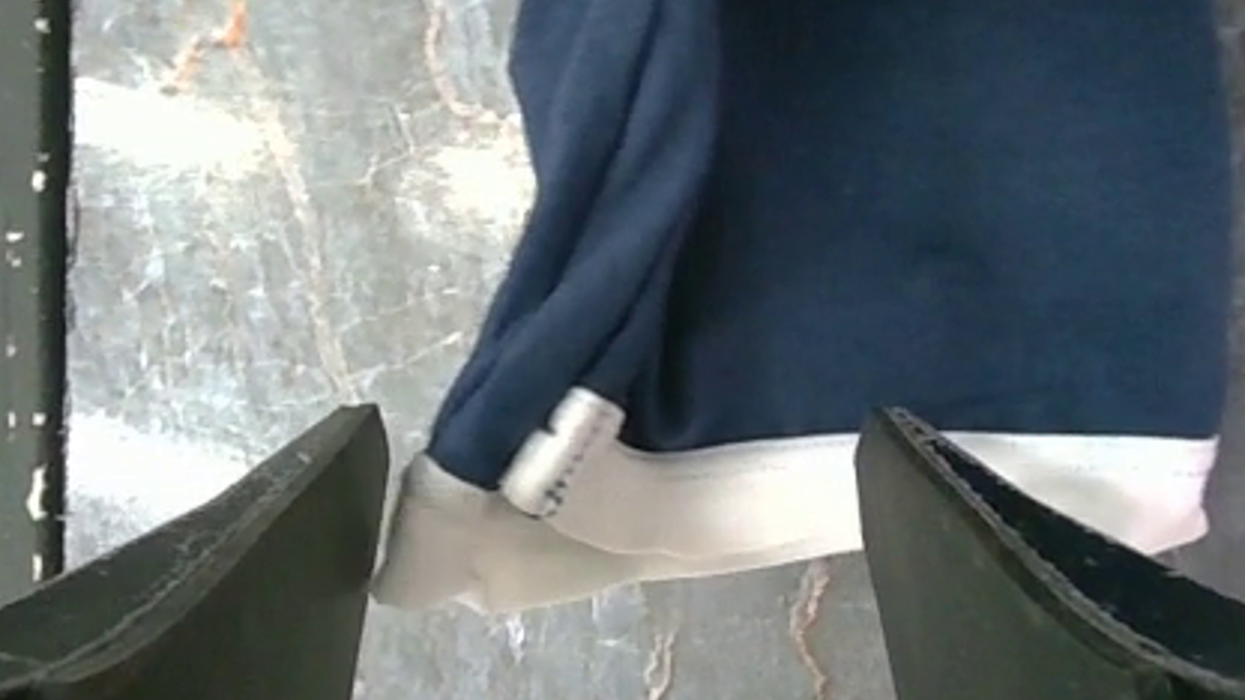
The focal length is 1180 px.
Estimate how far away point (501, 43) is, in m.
0.201
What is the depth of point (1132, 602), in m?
0.084
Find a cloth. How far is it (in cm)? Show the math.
Position in the image: (869, 97)
Endpoints: (513, 86), (1219, 86)
Apparent span = 1219 - 513 = 706 px
Physical span ~ 10.4 cm
Distance from the camera = focal length * physical span / apparent span = 1180 * 10.4 / 706 = 17.4 cm
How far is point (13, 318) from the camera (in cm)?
25.4
